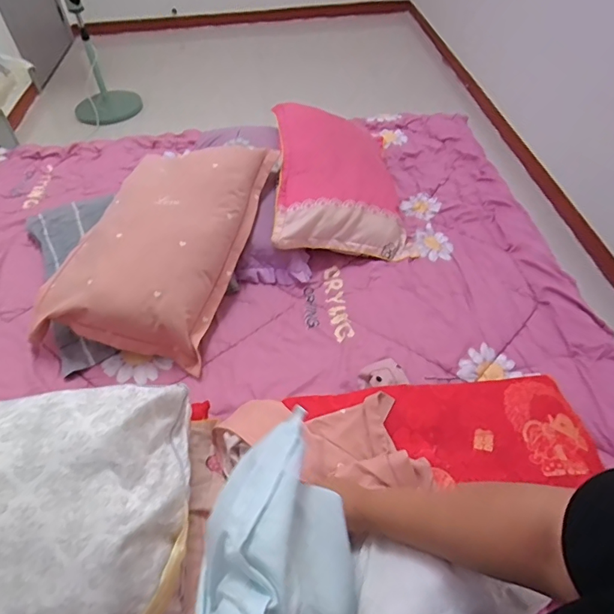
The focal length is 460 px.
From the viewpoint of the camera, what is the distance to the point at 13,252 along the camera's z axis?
1.303m

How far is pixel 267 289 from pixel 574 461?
75.4cm

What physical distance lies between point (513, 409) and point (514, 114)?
67.24 inches

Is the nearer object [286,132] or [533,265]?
[533,265]

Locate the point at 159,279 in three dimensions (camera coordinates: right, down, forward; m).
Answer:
(-0.317, -0.058, 0.997)

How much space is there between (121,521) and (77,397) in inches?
8.13

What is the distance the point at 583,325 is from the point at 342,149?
0.754 m

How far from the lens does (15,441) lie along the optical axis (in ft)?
2.131

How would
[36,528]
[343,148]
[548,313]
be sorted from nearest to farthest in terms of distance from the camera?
[36,528] → [548,313] → [343,148]

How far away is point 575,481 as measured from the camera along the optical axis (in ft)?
2.532

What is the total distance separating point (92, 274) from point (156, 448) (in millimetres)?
477

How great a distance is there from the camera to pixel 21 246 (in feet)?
4.309

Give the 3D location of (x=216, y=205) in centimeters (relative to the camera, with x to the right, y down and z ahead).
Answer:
(-21.2, -23.9, 109.1)

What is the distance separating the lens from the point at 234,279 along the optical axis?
1.186 meters

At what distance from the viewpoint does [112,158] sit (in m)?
1.648

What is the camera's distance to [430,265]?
1.197m

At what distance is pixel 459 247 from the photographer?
1.234 metres

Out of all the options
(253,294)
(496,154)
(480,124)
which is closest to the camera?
(253,294)

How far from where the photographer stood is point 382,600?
441 millimetres

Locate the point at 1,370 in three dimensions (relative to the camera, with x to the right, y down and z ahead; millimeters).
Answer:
(-700, 146, 1066)

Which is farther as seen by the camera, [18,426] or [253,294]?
[253,294]

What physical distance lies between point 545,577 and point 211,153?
111.3 cm

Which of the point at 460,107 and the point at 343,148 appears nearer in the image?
the point at 343,148
